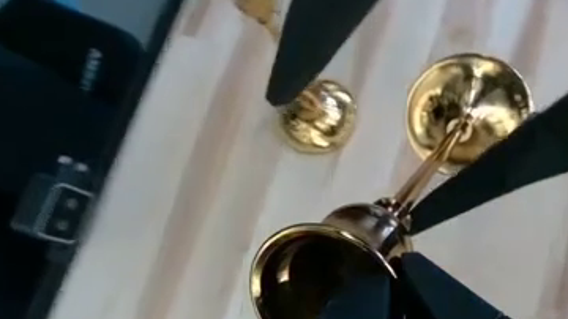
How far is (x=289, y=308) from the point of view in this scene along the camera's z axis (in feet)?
0.368

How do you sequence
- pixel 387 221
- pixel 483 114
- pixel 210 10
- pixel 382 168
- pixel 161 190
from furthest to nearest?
pixel 210 10 → pixel 161 190 → pixel 382 168 → pixel 483 114 → pixel 387 221

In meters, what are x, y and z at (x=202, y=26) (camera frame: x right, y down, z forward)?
(-0.072, -0.122, 0.495)

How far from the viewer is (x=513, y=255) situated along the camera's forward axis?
0.361m

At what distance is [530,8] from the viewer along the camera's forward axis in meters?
0.418

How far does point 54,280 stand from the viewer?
450 millimetres

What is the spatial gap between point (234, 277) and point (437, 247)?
16.2 centimetres

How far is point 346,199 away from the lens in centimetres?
40.7

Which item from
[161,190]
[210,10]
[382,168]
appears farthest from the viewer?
[210,10]

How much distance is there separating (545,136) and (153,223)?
14.78 inches

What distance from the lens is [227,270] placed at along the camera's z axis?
0.414 meters

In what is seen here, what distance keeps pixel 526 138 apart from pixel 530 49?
1.107 feet

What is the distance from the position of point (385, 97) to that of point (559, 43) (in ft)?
0.493

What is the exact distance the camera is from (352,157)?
41.7 cm

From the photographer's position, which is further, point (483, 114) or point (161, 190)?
point (161, 190)

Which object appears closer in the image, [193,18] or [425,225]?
[425,225]

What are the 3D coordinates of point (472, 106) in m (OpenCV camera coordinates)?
(0.052, -0.015, 0.135)

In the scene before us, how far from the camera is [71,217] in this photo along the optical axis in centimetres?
43.3

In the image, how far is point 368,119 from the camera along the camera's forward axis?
1.392 ft

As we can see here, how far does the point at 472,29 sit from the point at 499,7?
0.031 metres

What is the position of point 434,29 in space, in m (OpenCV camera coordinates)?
(0.130, -0.112, 0.435)

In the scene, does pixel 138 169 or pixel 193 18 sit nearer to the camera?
pixel 138 169

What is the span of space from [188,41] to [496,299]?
348 millimetres
